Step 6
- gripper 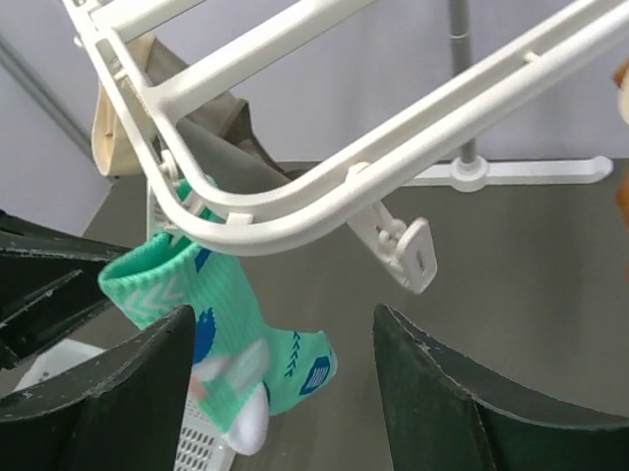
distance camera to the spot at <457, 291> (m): 0.62
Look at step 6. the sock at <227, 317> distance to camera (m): 0.25
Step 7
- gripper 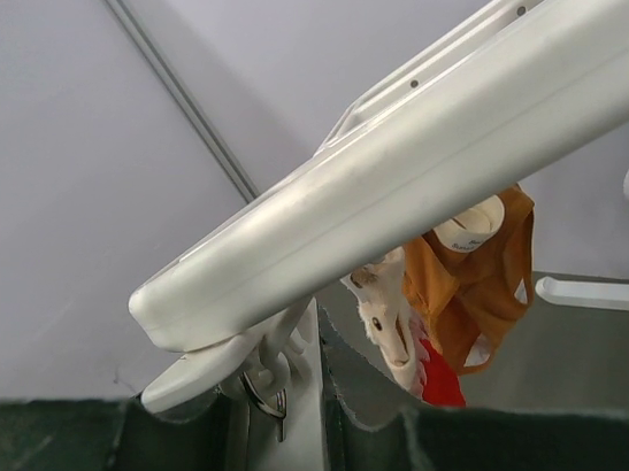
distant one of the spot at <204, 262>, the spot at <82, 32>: spot at <82, 32>
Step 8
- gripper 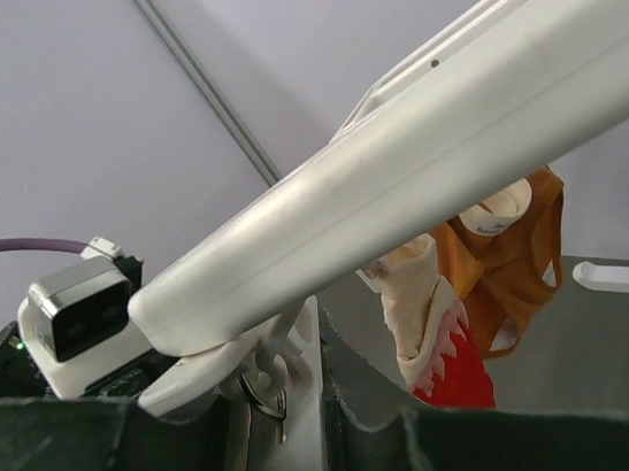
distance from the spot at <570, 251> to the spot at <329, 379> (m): 0.71
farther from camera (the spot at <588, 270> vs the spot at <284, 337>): spot at <588, 270>
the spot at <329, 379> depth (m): 0.09
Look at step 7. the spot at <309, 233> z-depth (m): 0.08
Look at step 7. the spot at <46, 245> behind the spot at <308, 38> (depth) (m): 0.10
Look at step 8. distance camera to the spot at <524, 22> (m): 0.06
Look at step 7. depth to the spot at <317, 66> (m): 0.68
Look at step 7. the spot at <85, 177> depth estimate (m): 0.79
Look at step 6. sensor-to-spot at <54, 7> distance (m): 0.74
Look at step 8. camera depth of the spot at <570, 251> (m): 0.68
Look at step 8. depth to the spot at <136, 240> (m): 0.84
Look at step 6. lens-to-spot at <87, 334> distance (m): 0.77
